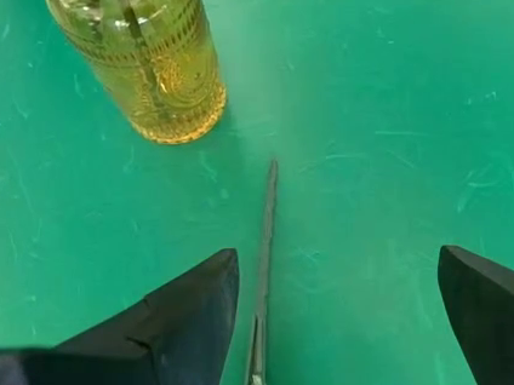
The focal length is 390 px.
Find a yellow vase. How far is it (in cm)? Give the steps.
Pixel: (146, 61)
Opposite edges: (94, 70), (211, 39)
Apparent size = sqrt((211 - 94)^2 + (70 - 39)^2) = 121 px
True size ≈ 5.6 cm
Depth = focal length * true size / apparent size = 390 * 5.6 / 121 = 18.0 cm
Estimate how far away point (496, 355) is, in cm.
7.9
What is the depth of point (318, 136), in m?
0.241
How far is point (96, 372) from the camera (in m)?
0.044
